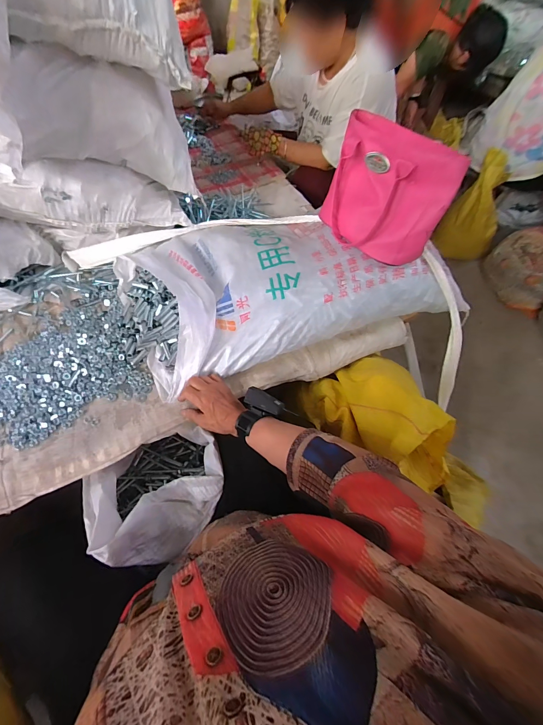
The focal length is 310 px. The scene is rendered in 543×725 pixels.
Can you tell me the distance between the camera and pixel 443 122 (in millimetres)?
2024

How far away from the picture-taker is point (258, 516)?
19.00 inches

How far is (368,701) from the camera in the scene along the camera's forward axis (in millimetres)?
184

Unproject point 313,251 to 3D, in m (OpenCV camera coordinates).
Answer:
(0.089, -0.234, 0.647)

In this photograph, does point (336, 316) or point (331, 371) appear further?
point (331, 371)

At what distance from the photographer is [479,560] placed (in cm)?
22.2

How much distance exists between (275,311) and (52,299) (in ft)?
1.995

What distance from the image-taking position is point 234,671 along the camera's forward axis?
23.2 centimetres

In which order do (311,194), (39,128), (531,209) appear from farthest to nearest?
(531,209)
(311,194)
(39,128)

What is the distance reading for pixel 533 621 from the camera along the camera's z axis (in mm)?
183

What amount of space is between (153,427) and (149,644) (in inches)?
14.53

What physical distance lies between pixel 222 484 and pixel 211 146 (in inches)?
50.43

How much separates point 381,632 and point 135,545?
499 mm

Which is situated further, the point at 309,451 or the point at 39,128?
the point at 39,128

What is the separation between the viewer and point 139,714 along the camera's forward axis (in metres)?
0.232

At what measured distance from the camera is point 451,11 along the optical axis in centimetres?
132.6

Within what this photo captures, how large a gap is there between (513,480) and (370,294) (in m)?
0.975

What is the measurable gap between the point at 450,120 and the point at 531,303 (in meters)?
1.492

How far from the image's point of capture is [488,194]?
116.3 cm

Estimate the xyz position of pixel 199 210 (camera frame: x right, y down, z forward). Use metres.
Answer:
(-0.209, -0.440, 0.891)

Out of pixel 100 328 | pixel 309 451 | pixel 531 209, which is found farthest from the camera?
pixel 531 209

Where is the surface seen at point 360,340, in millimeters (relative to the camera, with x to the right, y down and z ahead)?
(205, -51, 703)

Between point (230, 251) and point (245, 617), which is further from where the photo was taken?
point (230, 251)
